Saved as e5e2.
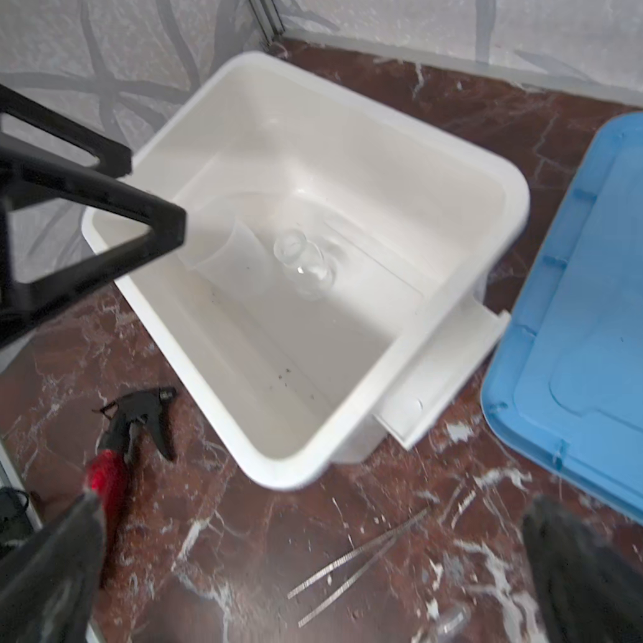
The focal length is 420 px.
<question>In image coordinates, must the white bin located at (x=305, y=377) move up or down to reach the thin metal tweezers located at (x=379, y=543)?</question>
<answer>down</answer>
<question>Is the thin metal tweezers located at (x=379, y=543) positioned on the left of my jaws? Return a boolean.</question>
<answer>false</answer>
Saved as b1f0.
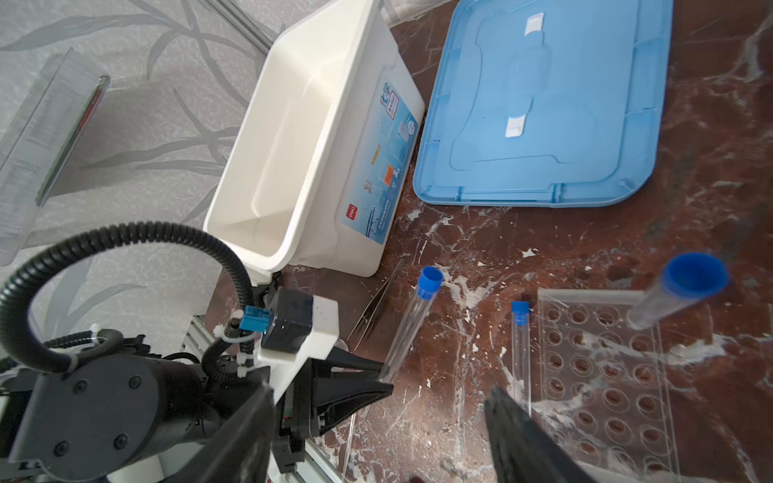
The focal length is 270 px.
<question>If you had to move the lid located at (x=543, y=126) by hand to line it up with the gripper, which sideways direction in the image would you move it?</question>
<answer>left</answer>
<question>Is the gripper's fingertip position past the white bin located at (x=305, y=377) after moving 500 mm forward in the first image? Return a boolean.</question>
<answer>true</answer>
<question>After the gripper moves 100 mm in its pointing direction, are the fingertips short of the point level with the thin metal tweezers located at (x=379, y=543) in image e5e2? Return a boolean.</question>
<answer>true</answer>
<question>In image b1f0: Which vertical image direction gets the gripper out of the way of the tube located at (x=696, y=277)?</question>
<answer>down</answer>
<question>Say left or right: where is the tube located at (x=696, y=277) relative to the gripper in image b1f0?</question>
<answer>right</answer>
